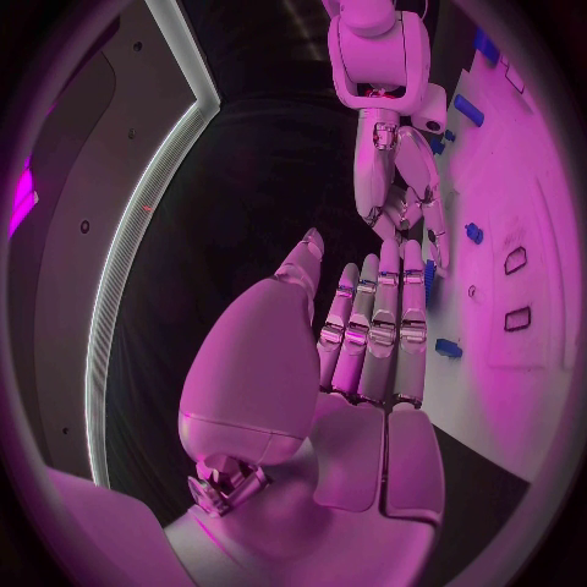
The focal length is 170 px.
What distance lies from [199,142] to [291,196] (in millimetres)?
1023

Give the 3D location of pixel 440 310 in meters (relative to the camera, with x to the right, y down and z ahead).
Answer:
(0.179, 0.016, 0.159)

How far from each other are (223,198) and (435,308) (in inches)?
37.00

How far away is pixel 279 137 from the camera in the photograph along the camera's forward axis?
31.39 inches

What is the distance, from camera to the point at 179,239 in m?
0.797

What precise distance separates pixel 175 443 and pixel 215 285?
0.692 meters

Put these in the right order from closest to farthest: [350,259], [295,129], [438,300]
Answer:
[438,300]
[350,259]
[295,129]

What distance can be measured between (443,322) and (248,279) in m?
0.639

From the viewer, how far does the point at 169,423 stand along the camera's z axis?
591mm

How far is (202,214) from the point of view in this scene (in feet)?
2.595

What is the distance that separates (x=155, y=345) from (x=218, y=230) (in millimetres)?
613

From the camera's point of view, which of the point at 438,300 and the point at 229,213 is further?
the point at 229,213

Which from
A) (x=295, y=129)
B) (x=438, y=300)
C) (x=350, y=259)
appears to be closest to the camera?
(x=438, y=300)

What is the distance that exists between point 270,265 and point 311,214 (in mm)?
243

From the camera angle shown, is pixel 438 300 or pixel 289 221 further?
pixel 289 221

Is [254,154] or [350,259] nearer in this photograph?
[350,259]

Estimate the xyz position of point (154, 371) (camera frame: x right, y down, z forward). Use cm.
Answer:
(-77.2, 33.7, 66.3)

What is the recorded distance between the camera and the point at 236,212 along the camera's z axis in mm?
742

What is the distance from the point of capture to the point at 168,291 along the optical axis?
74.0cm

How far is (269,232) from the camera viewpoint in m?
0.685

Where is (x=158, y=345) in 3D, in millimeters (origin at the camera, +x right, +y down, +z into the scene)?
(-745, 222, 689)

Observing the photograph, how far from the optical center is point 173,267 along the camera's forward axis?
765mm

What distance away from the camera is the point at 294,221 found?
0.675 m
